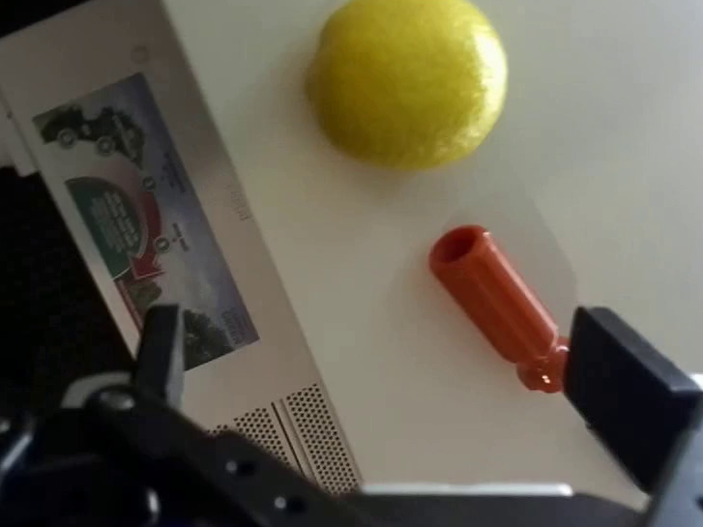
Check whether the distance from the camera to the lemon is below 60 centimeters. Yes or no? Answer "absent" if you can't see it.
Yes
Of the spot at 286,441 and the spot at 682,59, which has the smaller depth? Tell me briefly.
The spot at 682,59 is in front.
The spot at 339,41 and the spot at 156,159: which one is nearer to the camera? Tell me briefly.
The closer one is the spot at 339,41.
